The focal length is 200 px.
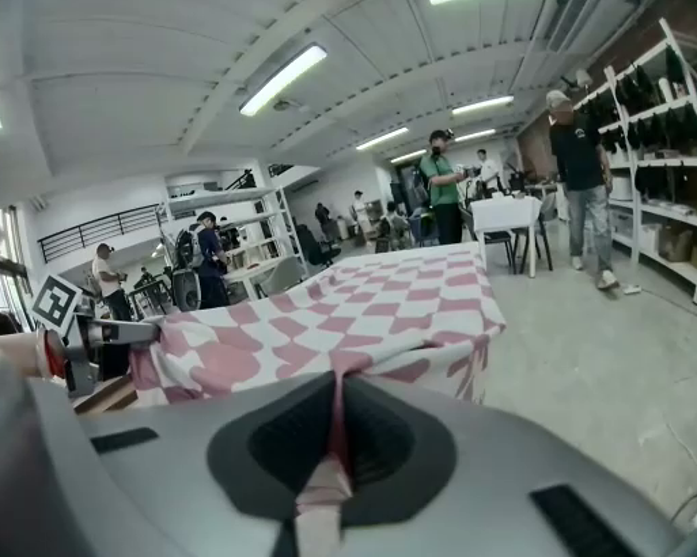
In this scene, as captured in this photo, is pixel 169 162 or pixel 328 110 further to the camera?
pixel 328 110

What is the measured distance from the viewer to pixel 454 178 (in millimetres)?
1878

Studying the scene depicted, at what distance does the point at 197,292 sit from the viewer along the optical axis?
1741 mm

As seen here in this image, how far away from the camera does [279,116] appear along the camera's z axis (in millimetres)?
2671

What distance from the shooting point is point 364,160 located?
502.8 centimetres

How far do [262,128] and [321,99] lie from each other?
44.33 inches

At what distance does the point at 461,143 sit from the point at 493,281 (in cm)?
501.5

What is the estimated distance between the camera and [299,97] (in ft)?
7.670

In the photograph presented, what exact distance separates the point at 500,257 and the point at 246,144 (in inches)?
185.74

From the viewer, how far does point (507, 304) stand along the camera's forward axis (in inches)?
59.42

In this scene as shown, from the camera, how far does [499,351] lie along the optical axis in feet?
3.678

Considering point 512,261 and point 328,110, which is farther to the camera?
point 328,110

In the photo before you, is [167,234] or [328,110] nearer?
[167,234]

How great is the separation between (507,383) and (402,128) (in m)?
4.687

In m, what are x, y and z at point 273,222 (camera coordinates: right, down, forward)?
(-1.486, -1.120, 3.827)

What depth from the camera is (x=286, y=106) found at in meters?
1.942

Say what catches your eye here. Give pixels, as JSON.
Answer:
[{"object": "cloth", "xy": [336, 432]}]

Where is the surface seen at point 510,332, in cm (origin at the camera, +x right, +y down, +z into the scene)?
(114.8, 38.8, 122.1)
